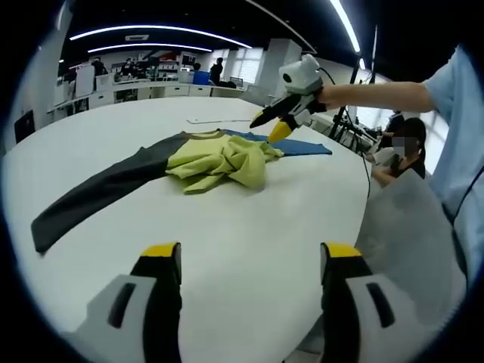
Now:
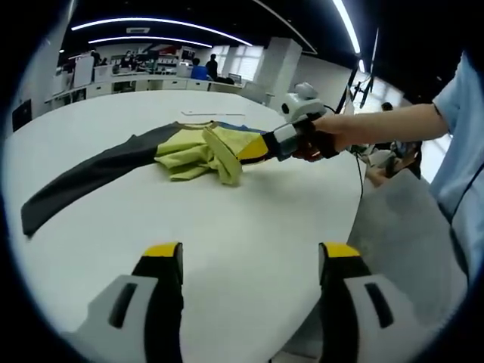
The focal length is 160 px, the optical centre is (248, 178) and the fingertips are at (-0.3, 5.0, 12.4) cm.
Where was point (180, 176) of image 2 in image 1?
[195, 187]
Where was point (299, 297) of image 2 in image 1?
[306, 298]
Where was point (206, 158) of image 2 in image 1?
[218, 166]
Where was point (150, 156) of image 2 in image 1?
[161, 169]
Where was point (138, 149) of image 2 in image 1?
[148, 162]
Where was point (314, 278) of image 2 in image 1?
[317, 278]
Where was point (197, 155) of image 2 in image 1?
[209, 164]
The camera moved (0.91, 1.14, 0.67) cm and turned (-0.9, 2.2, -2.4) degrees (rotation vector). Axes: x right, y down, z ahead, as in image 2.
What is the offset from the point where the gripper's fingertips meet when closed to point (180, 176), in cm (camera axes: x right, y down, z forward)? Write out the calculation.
In image 1: (195, 187)
Lens distortion: small
With the camera's turn undone = (195, 187) rotated by (0.9, -2.2, 2.4) degrees = (188, 182)
Shift in x = 188 - 180 = 8 px, too small to triangulate
Depth by eye ~ 23.3 cm
Right of the camera ~ -10.6 cm
Down from the camera ~ -0.2 cm
From the fingertips = (right, down, depth) - fingertips = (-10.6, -0.2, 23.3) - (-0.3, 5.0, 12.4) = (-10.3, -5.2, 10.9) cm
Would the fingertips close on that exact spot? no
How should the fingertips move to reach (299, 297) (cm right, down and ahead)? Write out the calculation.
In image 1: (306, 298)
Lens distortion: too large to triangulate
Depth by eye ~ 13.0 cm
Right of the camera ~ 5.4 cm
Down from the camera ~ 12.9 cm
From the fingertips = (right, down, depth) - fingertips = (5.4, 12.9, 13.0) - (-0.3, 5.0, 12.4) = (5.7, 7.9, 0.6) cm
Would the fingertips close on that exact spot? no
